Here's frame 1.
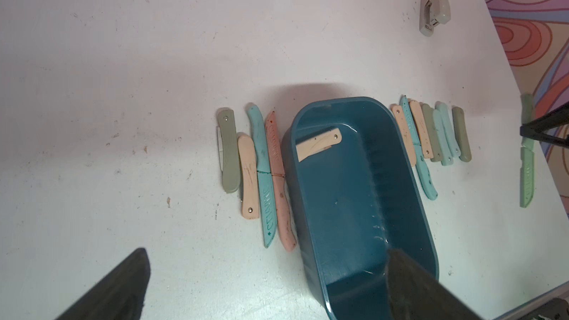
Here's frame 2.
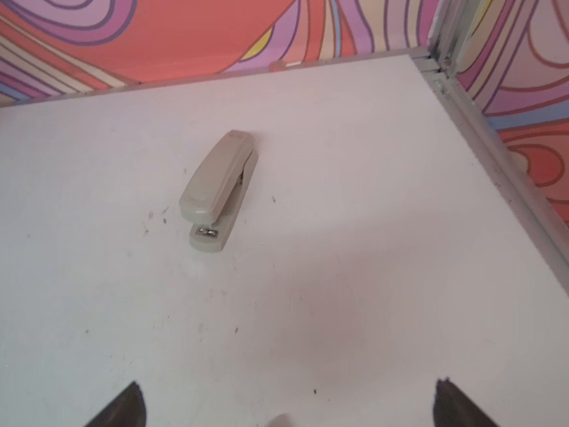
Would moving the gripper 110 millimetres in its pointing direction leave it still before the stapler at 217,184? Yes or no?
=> yes
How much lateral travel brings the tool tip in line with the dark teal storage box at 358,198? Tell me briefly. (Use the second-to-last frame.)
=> It comes to 136 millimetres to the right.
